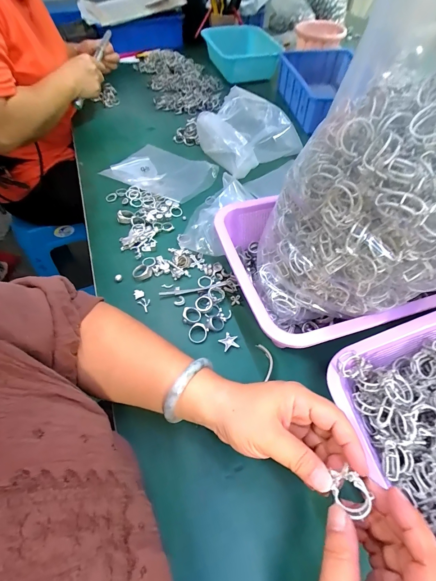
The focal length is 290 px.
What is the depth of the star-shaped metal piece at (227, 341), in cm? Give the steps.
Opposite edges: (218, 342), (237, 336)
Actual span: about 2.5 cm
Apparent span = sqrt((237 - 218)^2 + (342 - 336)^2) = 20 px
Depth = focal length * actual span / apparent span = 290 * 2.5 / 20 = 36.2 cm
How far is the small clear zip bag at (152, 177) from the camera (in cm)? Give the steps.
Opposite edges: (100, 174), (218, 168)
Actual span: about 23.5 cm
Apparent span = sqrt((218 - 100)^2 + (174 - 168)^2) = 118 px
Depth = focal length * actual span / apparent span = 290 * 23.5 / 118 = 57.8 cm
